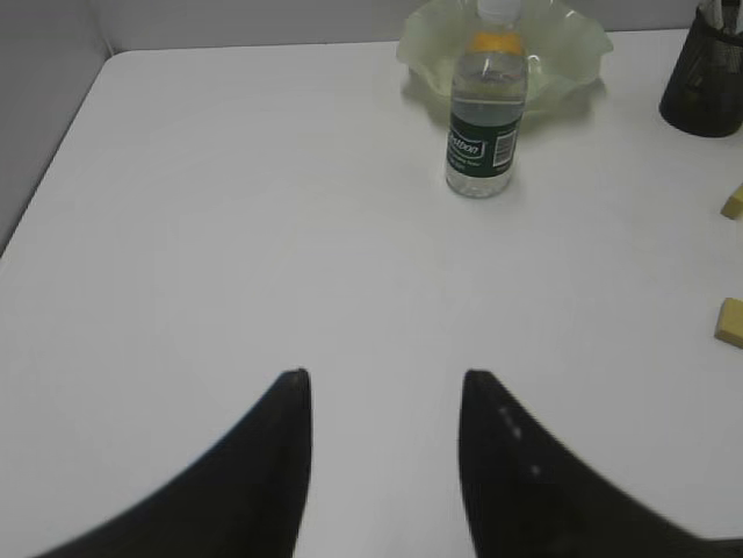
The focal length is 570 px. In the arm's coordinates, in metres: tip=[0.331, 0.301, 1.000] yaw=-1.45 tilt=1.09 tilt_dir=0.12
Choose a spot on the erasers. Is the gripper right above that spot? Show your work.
Erasers: at (730, 322)
Spot straight below the gripper: below the image
Gap right in the image ≈ 0.246 m
Gap up in the image ≈ 0.180 m
Image right, in the arm's axes = (cos(yaw), sin(yaw)) = (cos(-1.45), sin(-1.45)) = (0.121, -0.993)
Image up, in the arm's axes = (-sin(yaw), cos(yaw)) = (0.993, 0.121)
Move = gap right × image right + gap up × image up = 0.246 × (0.121, -0.993) + 0.180 × (0.993, 0.121) = (0.209, -0.222) m
Target = tip + move = (0.331, 0.301) + (0.209, -0.222) = (0.540, 0.079) m
Length of the move = √(0.209² + (-0.222)²) = 0.305 m
Lined up (within 0.02 m)? 0.305 ≥ 0.02, so no
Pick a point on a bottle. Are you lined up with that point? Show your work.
Bottle: at (487, 129)
Spot straight below the gripper: below the image
Gap right in the image ≈ 0.085 m
Gap up in the image ≈ 0.320 m
Image right, in the arm's axes = (cos(yaw), sin(yaw)) = (cos(-1.45), sin(-1.45)) = (0.121, -0.993)
Image up, in the arm's axes = (-sin(yaw), cos(yaw)) = (0.993, 0.121)
Move = gap right × image right + gap up × image up = 0.085 × (0.121, -0.993) + 0.320 × (0.993, 0.121) = (0.328, -0.046) m
Target = tip + move = (0.331, 0.301) + (0.328, -0.046) = (0.659, 0.255) m
Length of the move = √(0.328² + (-0.046)²) = 0.331 m
Lined up (within 0.02 m)? 0.331 ≥ 0.02, so no
